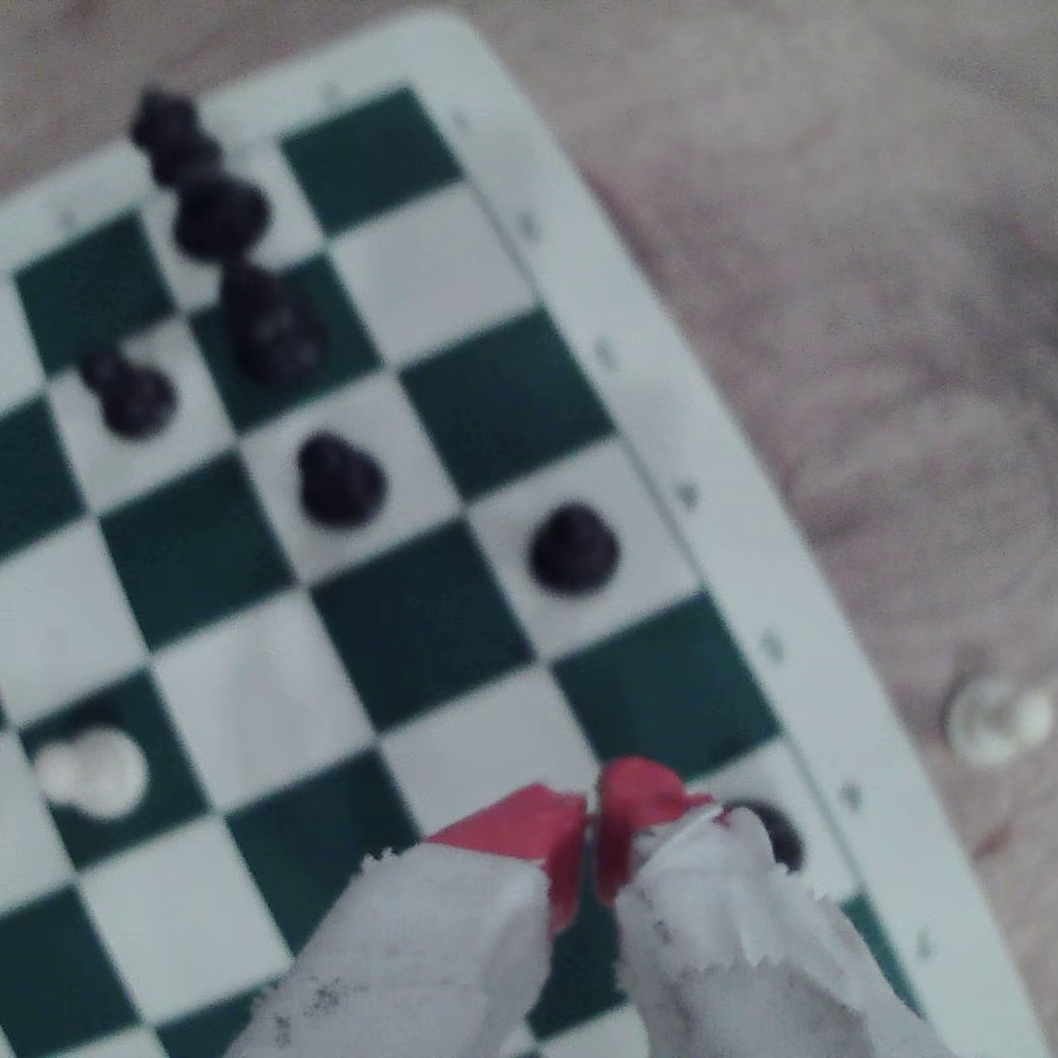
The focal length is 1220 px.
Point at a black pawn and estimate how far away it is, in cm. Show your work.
Location: (577, 545)
Edge pixels: (543, 522), (604, 584)
Apparent size = √((604 − 543)² + (584 − 522)²) = 87 px
Actual size ≈ 1.7 cm
Depth = focal length × actual size / apparent size = 1220 × 1.7 / 87 = 23.8 cm
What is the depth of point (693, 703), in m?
0.233
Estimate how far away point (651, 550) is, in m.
0.241
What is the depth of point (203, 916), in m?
0.231
